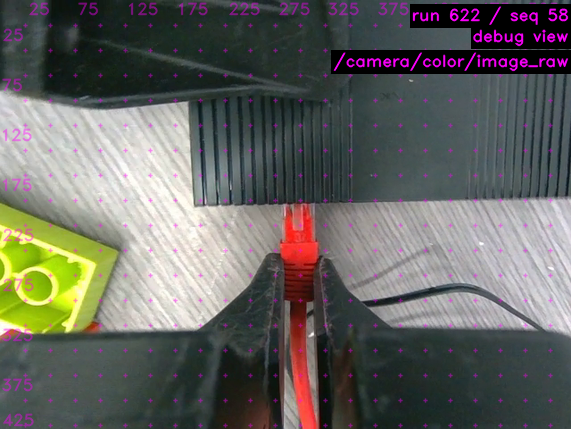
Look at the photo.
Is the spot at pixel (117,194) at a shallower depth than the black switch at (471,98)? no
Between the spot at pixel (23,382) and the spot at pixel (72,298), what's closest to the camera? the spot at pixel (23,382)
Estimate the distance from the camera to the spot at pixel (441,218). 15.0 cm
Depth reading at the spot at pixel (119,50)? 7.9 cm
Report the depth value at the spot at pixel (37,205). 15.0 cm
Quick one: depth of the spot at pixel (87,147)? 14.7 cm
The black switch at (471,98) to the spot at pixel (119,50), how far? 9.9 cm
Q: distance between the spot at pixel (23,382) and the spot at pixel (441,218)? 14.5 cm
